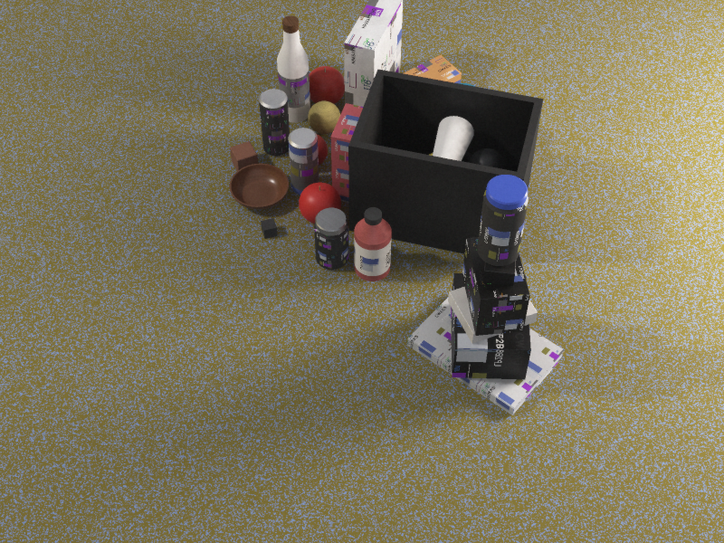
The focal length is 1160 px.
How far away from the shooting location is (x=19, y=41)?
2.468 m

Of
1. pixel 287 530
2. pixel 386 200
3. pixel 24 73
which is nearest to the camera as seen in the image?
pixel 287 530

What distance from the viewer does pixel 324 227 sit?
200.1 cm

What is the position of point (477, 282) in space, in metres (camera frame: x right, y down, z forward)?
(0.176, 0.017, 1.775)

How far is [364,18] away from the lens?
7.257 feet

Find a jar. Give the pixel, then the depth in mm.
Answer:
(502, 220), 1669 mm

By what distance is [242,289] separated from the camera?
80.89 inches

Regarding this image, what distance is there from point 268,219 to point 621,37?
0.903 meters

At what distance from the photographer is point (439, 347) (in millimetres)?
1952

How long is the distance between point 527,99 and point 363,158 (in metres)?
0.313

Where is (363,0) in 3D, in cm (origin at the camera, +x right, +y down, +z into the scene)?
(0.3, -59.5, 255.7)

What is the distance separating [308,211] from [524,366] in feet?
1.634

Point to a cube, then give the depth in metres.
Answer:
[243,155], 2.204 metres

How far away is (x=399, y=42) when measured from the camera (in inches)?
91.21

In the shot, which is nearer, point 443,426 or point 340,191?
point 443,426

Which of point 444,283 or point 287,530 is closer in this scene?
point 287,530

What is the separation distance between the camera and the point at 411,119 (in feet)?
7.038

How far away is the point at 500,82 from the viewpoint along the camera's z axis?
7.848ft

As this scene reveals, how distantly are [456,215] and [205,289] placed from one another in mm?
459
